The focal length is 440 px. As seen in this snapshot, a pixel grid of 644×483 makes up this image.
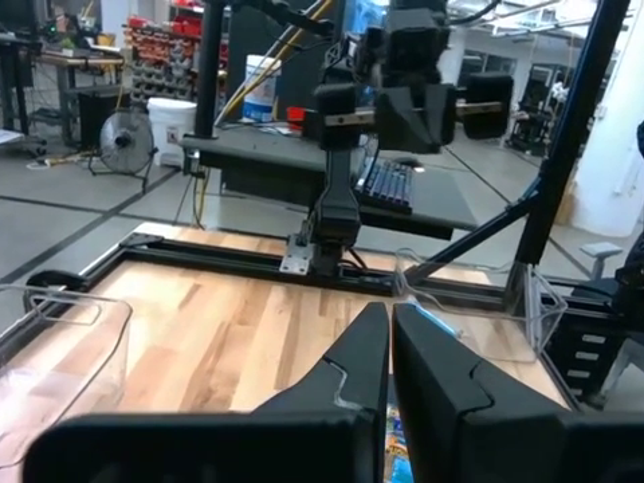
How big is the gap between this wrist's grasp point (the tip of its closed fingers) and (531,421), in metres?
0.069

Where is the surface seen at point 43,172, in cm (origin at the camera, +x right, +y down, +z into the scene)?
(-218.0, -54.1, 354.1)

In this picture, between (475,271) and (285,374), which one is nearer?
(285,374)

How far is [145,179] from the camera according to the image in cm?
364.3

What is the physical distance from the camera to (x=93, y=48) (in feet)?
13.300

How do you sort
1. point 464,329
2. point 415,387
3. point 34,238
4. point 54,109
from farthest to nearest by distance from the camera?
point 54,109 → point 34,238 → point 464,329 → point 415,387

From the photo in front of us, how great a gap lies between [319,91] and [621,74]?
153.12 inches

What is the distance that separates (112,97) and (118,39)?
641 millimetres

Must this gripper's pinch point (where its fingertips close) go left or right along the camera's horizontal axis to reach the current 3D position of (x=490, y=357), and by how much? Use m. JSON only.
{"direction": "right", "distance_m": 0.230}

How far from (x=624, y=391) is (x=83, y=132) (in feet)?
14.232

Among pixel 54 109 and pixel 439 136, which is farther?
pixel 54 109

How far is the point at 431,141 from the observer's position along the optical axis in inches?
13.01

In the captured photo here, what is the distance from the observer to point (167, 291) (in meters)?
0.694

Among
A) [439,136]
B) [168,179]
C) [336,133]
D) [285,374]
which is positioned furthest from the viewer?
[168,179]

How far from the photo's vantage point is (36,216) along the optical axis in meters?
2.854

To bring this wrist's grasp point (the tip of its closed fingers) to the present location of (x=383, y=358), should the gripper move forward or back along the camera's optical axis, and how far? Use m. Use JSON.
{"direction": "back", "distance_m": 0.035}

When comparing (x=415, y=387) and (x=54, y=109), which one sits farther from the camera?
(x=54, y=109)

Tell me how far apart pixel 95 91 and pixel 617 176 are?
14.760 ft

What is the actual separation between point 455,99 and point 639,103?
3883mm

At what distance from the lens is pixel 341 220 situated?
2.374 feet

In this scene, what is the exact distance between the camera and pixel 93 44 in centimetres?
410.0

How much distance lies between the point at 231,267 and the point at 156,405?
306 mm

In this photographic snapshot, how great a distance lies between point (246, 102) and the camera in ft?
4.700

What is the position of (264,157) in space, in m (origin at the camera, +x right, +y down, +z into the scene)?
(-0.148, -0.220, 1.158)

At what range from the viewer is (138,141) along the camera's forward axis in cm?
370.1

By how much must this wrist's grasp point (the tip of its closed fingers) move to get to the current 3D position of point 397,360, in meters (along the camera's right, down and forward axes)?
(-0.001, 0.005, -0.019)

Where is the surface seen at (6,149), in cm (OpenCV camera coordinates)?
(-269.4, -78.4, 387.4)
